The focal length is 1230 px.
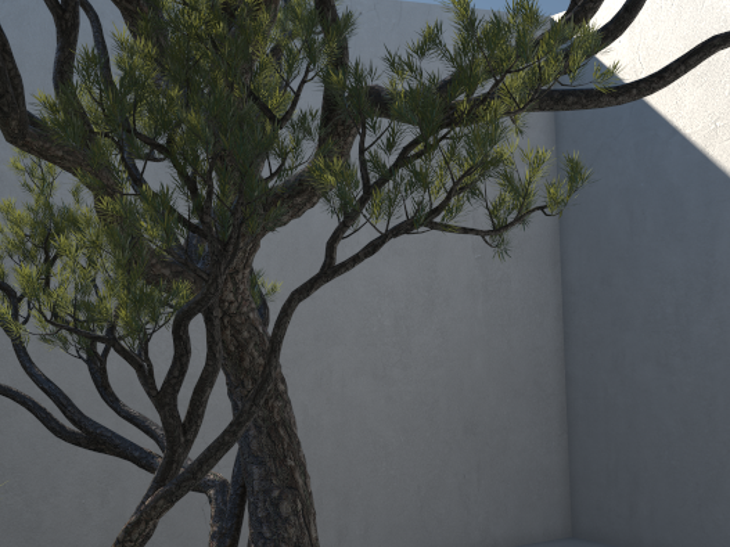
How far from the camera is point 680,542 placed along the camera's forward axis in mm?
5758

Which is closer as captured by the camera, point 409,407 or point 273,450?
point 273,450

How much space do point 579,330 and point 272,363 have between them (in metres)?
4.77

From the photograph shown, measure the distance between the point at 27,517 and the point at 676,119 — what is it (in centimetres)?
341

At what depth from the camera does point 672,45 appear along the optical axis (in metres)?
5.76

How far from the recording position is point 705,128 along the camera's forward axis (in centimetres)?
559

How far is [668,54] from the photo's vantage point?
5.79 meters

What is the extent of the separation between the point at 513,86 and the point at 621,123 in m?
4.50

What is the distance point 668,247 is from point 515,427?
123cm

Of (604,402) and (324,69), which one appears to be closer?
(324,69)

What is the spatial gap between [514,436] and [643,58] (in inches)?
78.2

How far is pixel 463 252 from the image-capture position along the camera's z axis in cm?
617

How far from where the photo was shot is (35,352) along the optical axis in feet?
16.6

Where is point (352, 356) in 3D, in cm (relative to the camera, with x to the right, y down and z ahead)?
(-6, 40, 582)

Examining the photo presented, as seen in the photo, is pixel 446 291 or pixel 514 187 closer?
pixel 514 187

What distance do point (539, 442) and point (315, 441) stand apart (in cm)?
133

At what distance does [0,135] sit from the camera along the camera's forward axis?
5.03m

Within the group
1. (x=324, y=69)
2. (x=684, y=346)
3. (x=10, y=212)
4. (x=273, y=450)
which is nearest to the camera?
(x=324, y=69)

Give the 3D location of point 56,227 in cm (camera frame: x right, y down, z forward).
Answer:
(-71, -10, 284)

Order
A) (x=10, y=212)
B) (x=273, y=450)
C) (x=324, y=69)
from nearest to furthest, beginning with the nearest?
(x=324, y=69)
(x=273, y=450)
(x=10, y=212)

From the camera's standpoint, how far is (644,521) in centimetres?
596

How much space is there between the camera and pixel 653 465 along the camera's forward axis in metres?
5.91

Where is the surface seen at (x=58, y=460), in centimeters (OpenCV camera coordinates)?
(-128, 78, 508)
